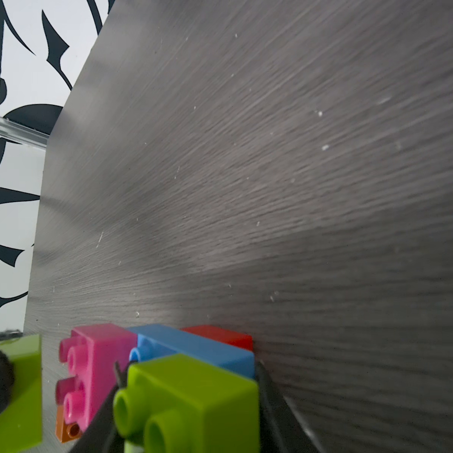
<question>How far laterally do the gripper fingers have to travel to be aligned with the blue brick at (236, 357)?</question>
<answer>Right by 11 millimetres.</answer>
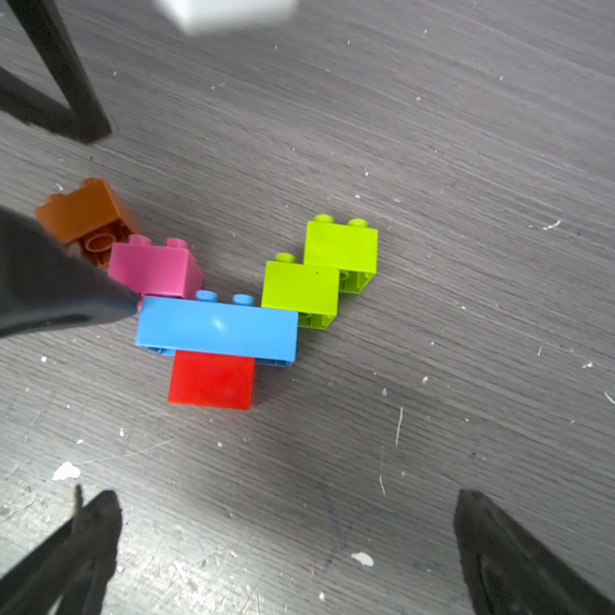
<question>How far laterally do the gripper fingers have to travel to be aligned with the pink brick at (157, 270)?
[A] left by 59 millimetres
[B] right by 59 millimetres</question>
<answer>A</answer>
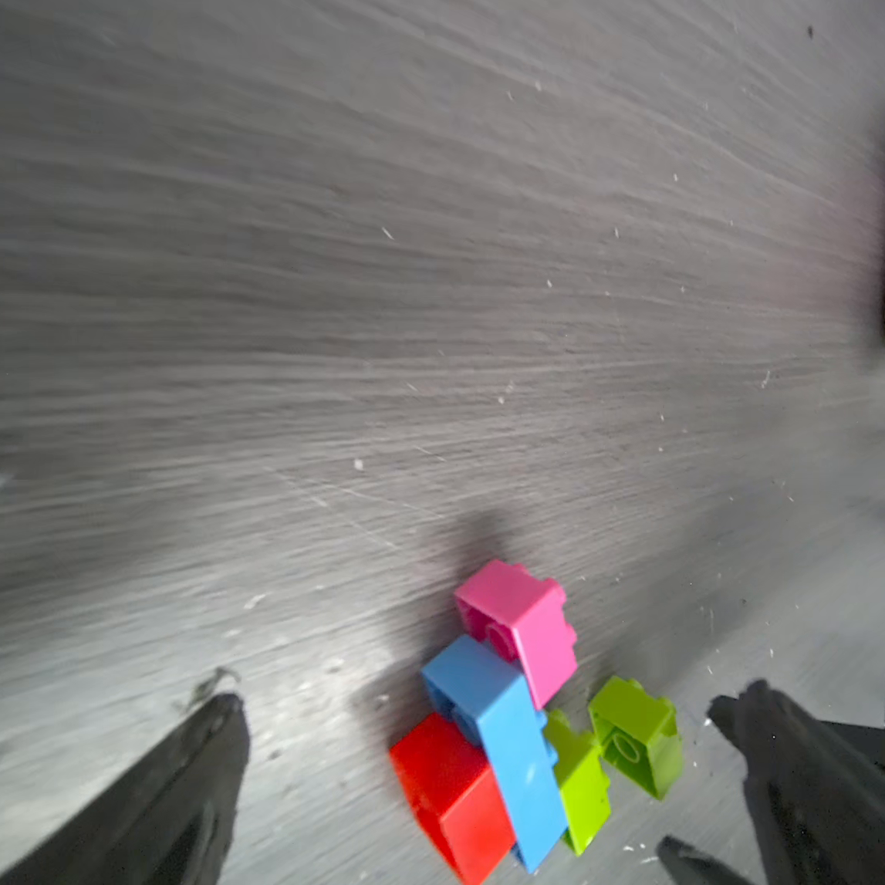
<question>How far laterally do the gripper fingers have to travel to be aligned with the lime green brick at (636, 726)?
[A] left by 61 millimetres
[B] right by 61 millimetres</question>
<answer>B</answer>
